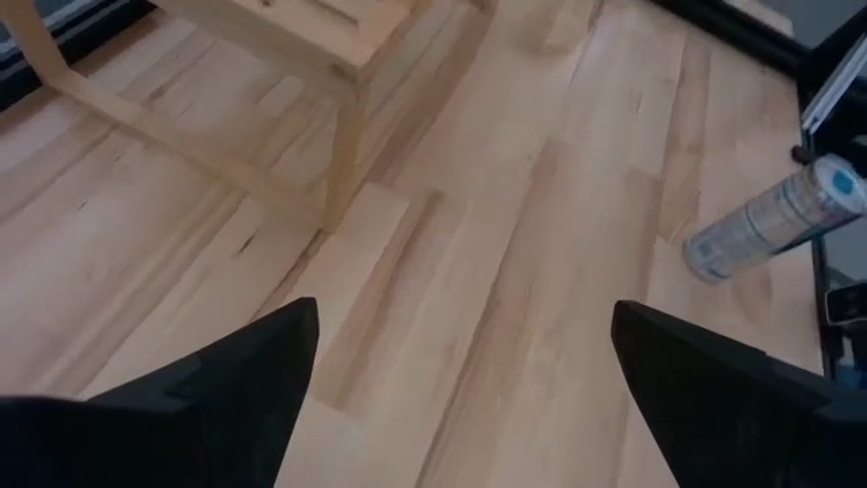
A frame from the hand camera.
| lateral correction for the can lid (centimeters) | 30.2 to the right |
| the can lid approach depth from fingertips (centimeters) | 23.7 |
